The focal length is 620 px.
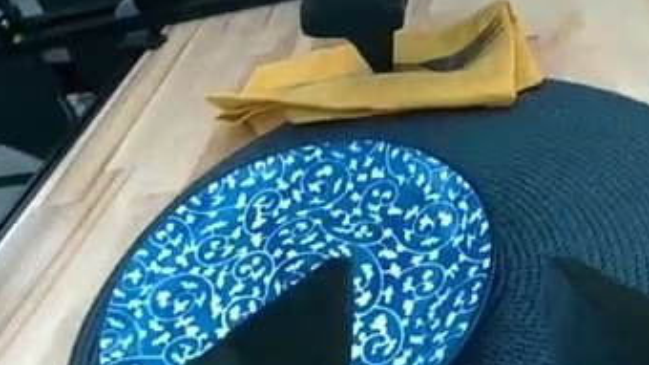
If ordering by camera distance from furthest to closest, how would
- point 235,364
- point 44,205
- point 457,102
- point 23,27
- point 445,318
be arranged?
point 23,27
point 44,205
point 457,102
point 445,318
point 235,364

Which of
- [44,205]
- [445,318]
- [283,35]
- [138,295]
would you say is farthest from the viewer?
[283,35]

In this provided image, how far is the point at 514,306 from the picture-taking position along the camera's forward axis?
0.963ft

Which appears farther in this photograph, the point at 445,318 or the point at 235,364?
the point at 445,318

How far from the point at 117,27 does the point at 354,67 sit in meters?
0.381

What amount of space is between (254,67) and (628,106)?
0.341 metres

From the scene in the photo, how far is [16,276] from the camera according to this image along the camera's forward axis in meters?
0.444

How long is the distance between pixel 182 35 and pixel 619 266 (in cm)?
55.5

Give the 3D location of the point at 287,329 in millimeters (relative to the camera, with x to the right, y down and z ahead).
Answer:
(-4, 18, 75)

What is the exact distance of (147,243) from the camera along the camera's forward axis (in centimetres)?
38.7

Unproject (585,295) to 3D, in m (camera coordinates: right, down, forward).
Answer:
(0.037, 0.016, 0.084)

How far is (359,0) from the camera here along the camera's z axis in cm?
38.0

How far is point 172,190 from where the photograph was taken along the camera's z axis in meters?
0.468

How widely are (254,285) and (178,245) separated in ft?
0.211

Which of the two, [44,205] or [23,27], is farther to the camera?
[23,27]

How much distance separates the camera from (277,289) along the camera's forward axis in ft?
1.121

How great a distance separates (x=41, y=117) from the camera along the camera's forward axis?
224.9 cm

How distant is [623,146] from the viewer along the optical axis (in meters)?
0.349

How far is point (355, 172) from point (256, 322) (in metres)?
0.310

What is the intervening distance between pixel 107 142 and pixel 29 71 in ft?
5.828

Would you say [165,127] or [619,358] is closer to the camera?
[619,358]

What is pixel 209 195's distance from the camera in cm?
41.0

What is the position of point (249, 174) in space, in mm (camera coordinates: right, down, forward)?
(-48, -5, 415)
